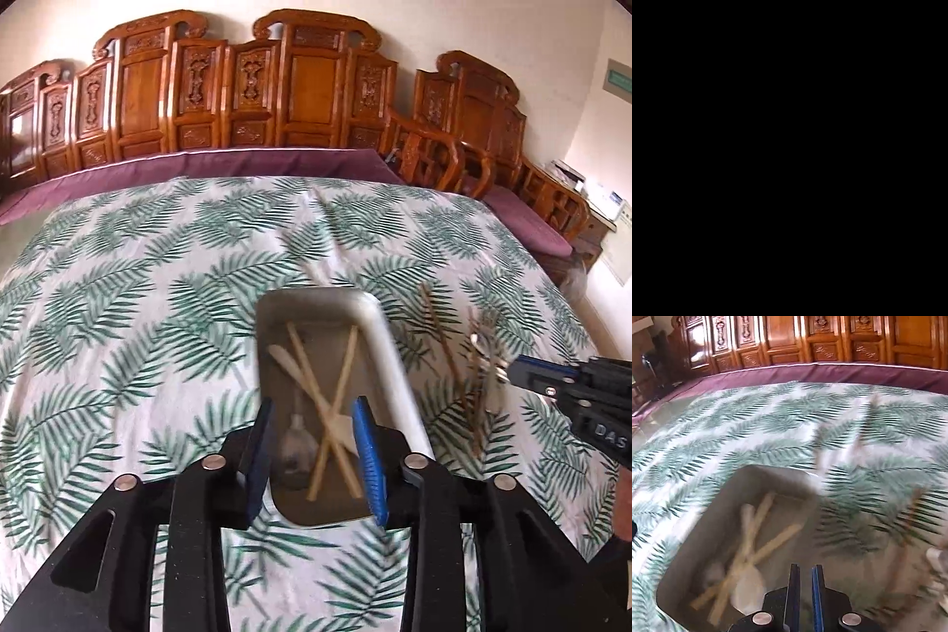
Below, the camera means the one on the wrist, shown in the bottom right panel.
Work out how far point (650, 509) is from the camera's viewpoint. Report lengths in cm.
Depth: 38.5cm.

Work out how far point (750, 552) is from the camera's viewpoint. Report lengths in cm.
Depth: 26.2cm.

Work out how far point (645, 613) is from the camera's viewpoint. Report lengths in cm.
Depth: 23.0cm.

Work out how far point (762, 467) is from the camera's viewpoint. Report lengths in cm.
Depth: 30.6cm.

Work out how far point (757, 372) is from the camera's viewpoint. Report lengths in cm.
Depth: 124.2cm.

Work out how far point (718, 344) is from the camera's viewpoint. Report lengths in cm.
Depth: 140.9cm.

